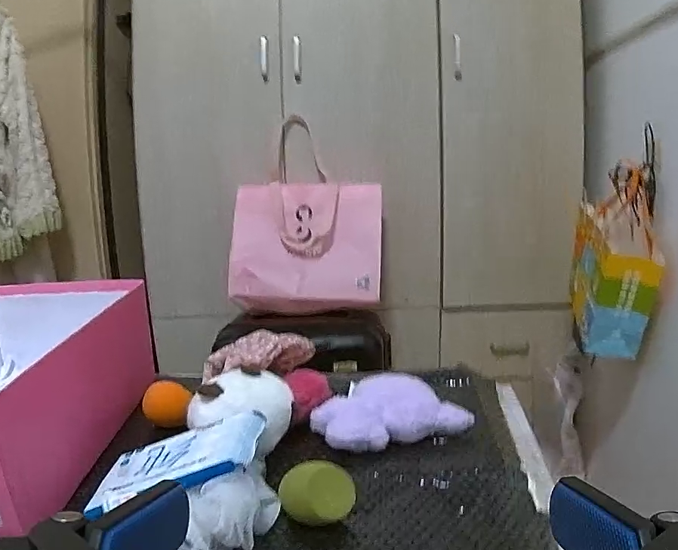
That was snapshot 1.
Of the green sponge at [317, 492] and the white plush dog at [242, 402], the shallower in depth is the green sponge.
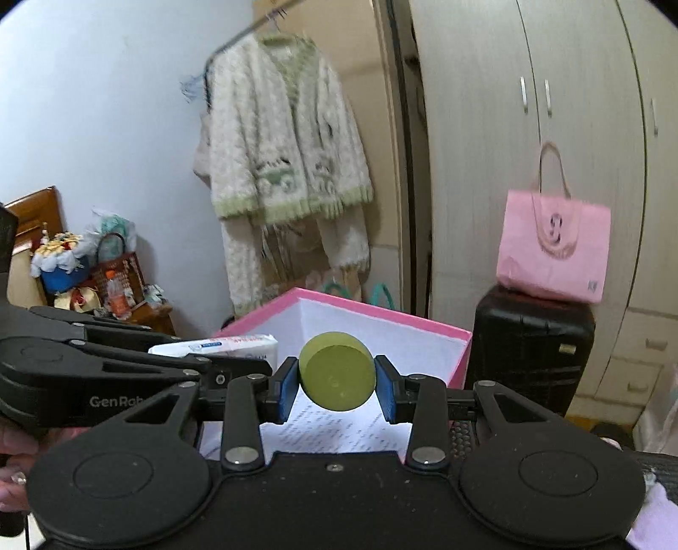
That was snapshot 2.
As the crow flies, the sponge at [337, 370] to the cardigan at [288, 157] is 88.4 cm.
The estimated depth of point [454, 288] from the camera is 101.5 cm.
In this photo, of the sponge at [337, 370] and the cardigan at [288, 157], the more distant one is the cardigan.
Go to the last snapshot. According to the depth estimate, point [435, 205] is 94.5 cm from the camera.
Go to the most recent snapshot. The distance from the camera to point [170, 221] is 128.2 cm.
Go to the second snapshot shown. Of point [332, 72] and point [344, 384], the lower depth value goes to point [344, 384].
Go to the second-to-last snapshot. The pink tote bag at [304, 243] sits 116.5 cm from the camera.
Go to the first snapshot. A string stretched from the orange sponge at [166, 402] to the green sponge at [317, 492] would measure 19.5 cm.
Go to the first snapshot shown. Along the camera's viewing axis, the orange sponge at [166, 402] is 45.9 cm out.
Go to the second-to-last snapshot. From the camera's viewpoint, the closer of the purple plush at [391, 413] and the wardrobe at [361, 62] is the purple plush.
